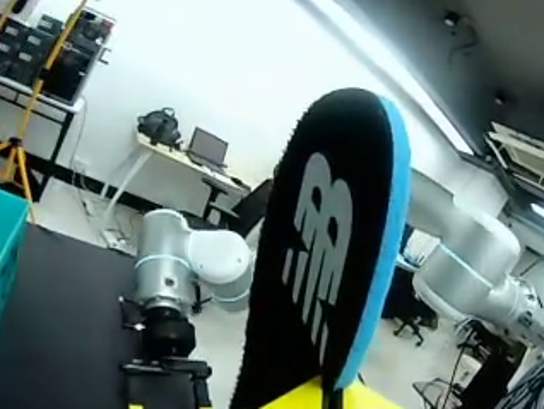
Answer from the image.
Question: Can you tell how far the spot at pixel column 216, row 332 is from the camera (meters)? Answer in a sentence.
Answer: I'd say 2.23 m.

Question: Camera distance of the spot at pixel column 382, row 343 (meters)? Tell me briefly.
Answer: Looks like 3.63 m.

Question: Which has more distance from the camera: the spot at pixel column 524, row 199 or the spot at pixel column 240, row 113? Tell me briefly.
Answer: The spot at pixel column 524, row 199, by depth.

